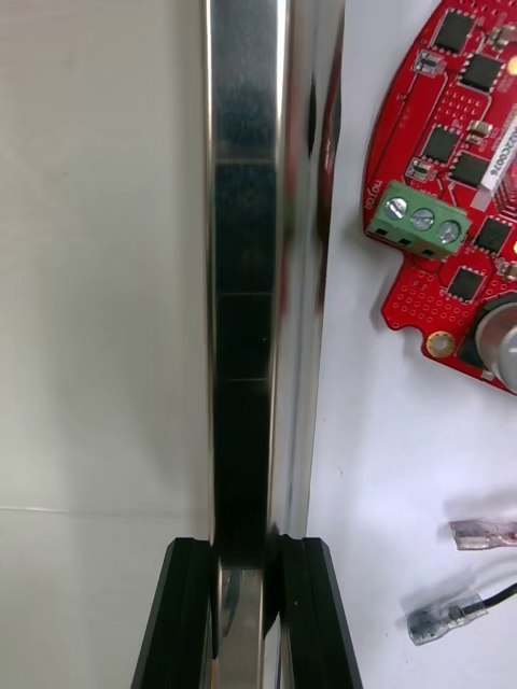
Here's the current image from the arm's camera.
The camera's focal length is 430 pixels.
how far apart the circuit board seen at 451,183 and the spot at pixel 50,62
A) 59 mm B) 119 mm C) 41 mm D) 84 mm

D

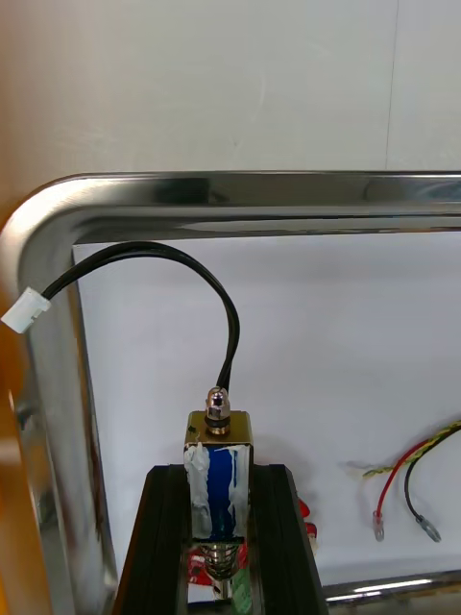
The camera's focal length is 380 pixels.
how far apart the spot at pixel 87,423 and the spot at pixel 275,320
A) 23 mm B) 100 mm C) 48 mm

B

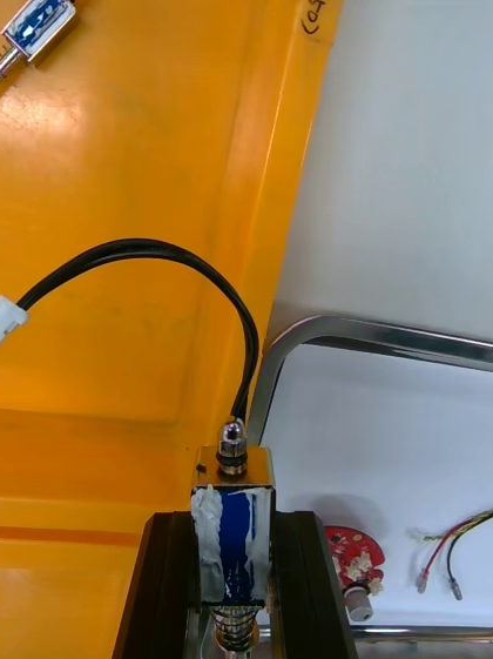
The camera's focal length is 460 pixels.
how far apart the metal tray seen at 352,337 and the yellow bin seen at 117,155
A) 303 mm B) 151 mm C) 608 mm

B

